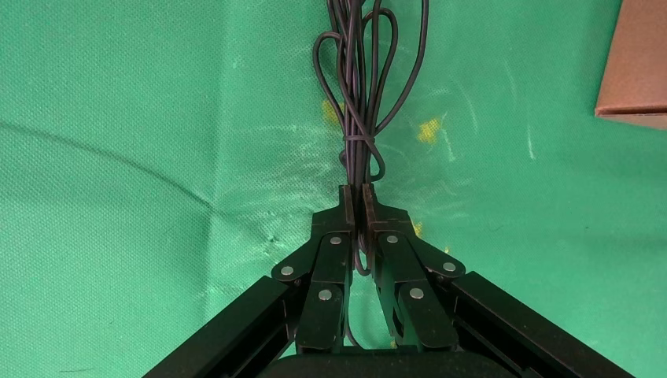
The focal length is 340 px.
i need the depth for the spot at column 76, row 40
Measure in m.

Roughly 0.145 metres

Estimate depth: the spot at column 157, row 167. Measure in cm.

Roughly 16.2 centimetres

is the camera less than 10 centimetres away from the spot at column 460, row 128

No

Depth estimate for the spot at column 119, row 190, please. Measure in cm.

Roughly 16.0 centimetres

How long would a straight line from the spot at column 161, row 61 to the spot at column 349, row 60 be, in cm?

Roughly 8.5 centimetres

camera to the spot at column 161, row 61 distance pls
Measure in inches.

Roughly 6.1 inches

